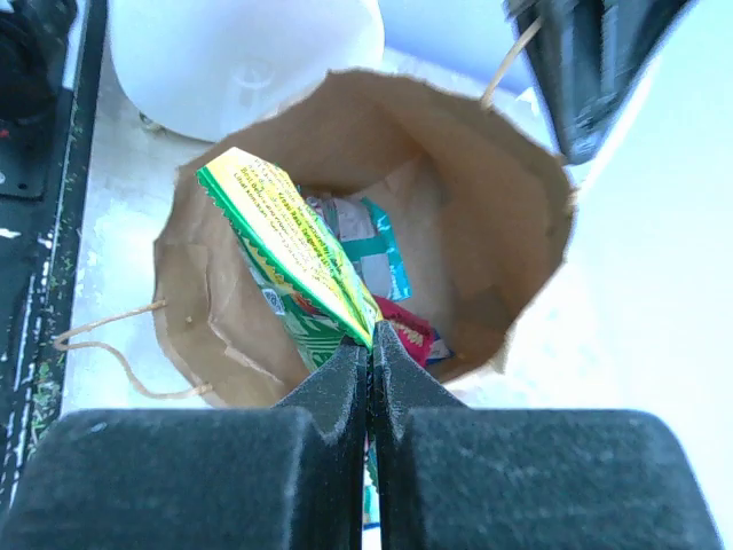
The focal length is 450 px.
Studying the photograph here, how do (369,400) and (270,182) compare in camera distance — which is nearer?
(369,400)

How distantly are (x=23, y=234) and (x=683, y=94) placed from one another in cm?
83.2

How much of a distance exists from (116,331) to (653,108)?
0.782 metres

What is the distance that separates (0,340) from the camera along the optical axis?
0.356 meters

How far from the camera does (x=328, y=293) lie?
121 mm

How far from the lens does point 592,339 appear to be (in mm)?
713

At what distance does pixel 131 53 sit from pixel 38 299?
220 millimetres

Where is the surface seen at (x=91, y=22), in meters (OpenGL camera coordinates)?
(-0.309, 0.283, -0.485)

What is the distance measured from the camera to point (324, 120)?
324 millimetres

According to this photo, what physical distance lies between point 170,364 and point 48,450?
1.370 ft

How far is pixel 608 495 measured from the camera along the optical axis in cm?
3.1

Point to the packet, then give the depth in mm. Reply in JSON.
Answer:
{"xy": [292, 252], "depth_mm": 119}

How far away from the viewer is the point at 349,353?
111 millimetres

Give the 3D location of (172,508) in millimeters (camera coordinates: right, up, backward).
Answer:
(-14, -15, -30)

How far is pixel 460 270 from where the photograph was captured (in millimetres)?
541

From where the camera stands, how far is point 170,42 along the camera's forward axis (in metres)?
0.361

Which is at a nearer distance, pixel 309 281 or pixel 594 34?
pixel 309 281

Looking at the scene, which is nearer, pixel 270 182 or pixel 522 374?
pixel 270 182
